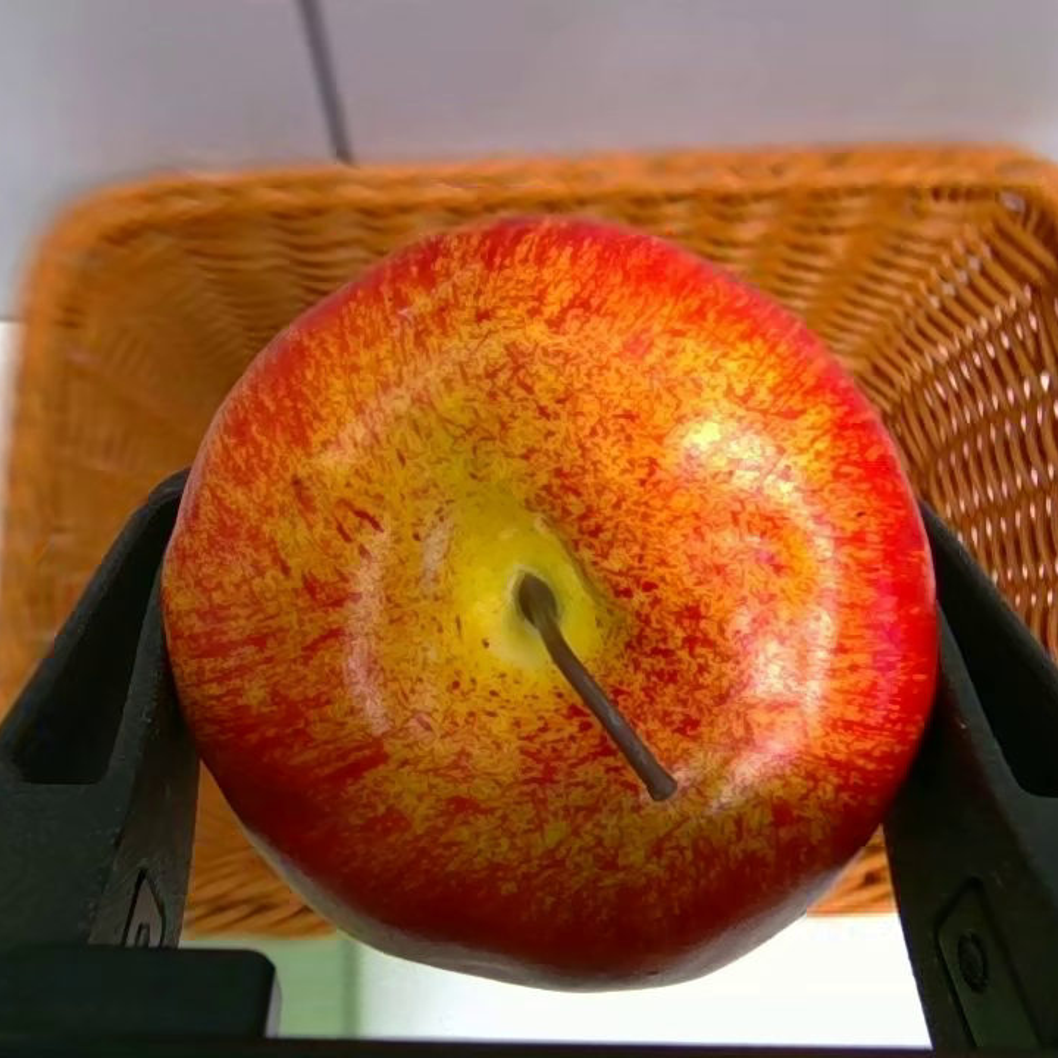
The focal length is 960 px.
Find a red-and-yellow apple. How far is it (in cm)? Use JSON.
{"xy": [550, 603], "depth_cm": 7.7}
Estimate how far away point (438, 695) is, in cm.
7.6
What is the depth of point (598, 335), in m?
0.078
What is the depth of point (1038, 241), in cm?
25.8
